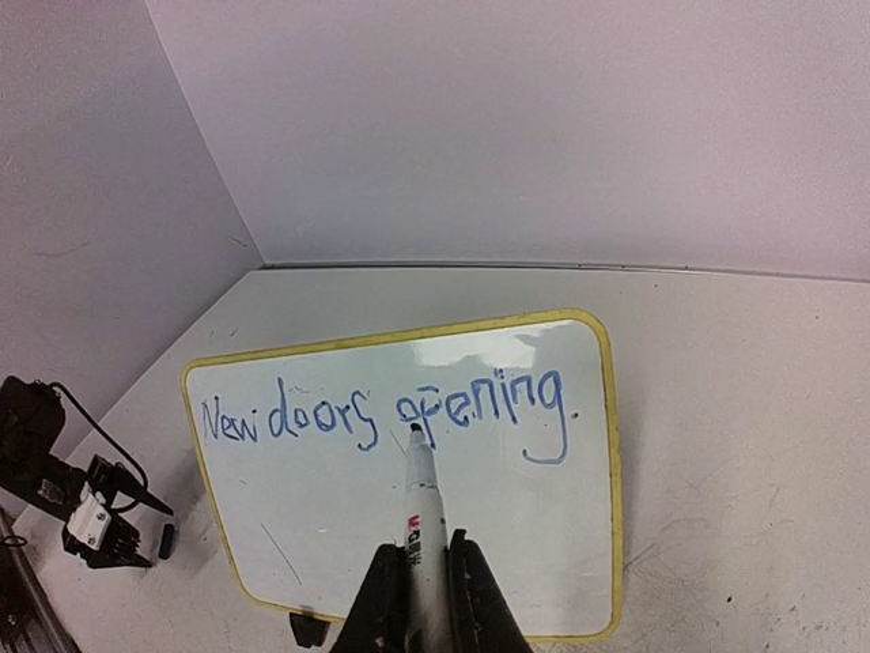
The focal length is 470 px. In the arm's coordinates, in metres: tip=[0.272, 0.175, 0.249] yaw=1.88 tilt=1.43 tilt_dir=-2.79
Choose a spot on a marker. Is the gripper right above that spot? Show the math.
Marker: at (423, 510)
Spot straight below the gripper: below the picture
Offset right in the picture ≈ -0.001 m
Offset up in the picture ≈ 0.012 m
Picture right, in the arm's axes = (cos(yaw), sin(yaw)) = (cos(1.88), sin(1.88)) = (-0.304, 0.953)
Picture up, in the arm's axes = (-sin(yaw), cos(yaw)) = (-0.953, -0.304)
Move = offset right * picture right + offset up * picture up = -0.001 * (-0.304, 0.953) + 0.012 * (-0.953, -0.304) = (-0.011, -0.005) m
New position = tip + move = (0.272, 0.175) + (-0.011, -0.005) = (0.261, 0.170) m
Length of the move = sqrt((-0.011)^2 + (-0.005)^2) = 0.012 m
Lined up (within 0.02 m)? 0.012 < 0.02, so yes
